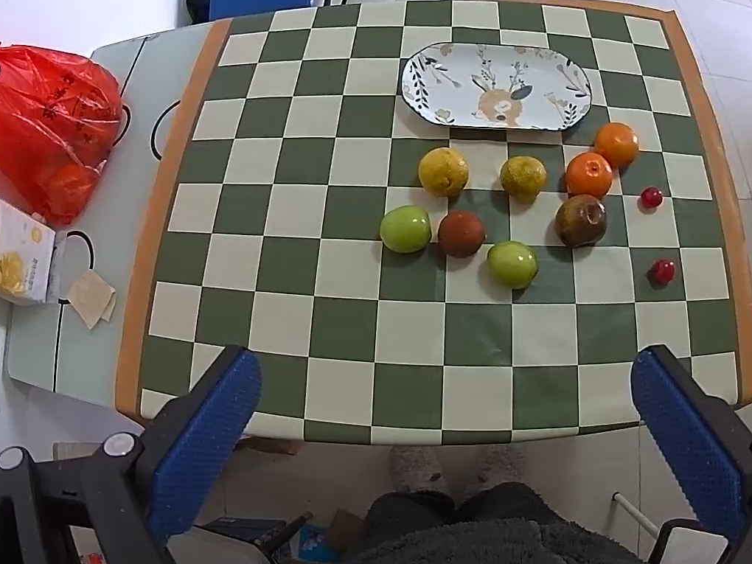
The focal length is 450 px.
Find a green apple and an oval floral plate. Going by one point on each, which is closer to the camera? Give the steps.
Green apple: at (405, 228), depth ≈ 52.1 cm
Oval floral plate: at (458, 85), depth ≈ 64.5 cm
Compare the depths: 52.1 < 64.5
Closer: green apple
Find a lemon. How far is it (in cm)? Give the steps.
Pixel: (441, 169)
Opposite edges: (418, 172), (468, 172)
Size in pixels = 468 - 418 = 50 px
True size ≈ 6.1 cm
Distance from the camera = focal length * true size / size in pixels = 450 * 6.1 / 50 = 54.9 cm
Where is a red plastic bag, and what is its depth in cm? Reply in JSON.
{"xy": [73, 119], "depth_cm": 50.2}
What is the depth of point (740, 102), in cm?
159.2
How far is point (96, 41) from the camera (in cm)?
72.4
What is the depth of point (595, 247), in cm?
55.8
